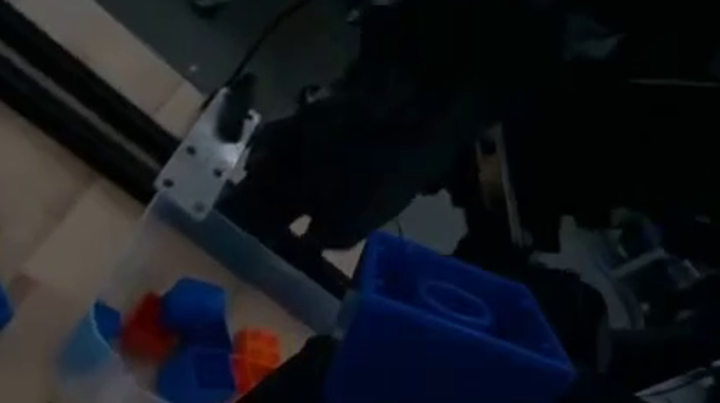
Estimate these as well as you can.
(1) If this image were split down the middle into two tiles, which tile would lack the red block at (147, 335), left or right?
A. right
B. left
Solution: A. right
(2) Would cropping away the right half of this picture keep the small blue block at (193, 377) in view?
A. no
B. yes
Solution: B. yes
